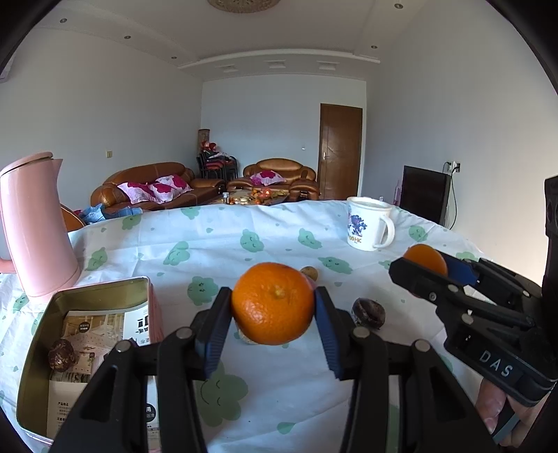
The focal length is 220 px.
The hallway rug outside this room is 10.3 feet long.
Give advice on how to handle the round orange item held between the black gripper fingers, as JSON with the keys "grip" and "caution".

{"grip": "gentle and even from both sides", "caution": "avoid squeezing hard enough to bruise it"}

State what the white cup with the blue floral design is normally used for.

Holding drinks

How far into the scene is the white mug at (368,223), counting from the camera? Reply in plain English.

The camera sees the white mug at (368,223) at a depth of 386 mm.

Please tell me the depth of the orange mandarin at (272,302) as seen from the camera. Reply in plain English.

Relative to the camera, the orange mandarin at (272,302) sits at a depth of 98 mm.

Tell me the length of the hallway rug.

The hallway rug is 10.3 feet long.

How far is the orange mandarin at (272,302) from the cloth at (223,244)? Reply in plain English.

Between the orange mandarin at (272,302) and the cloth at (223,244), the distance is 322 mm.

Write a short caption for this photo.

Gripper at work over a tabletop

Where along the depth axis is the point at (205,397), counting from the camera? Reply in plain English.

The z-distance from the camera to the point at (205,397) is 134 mm.

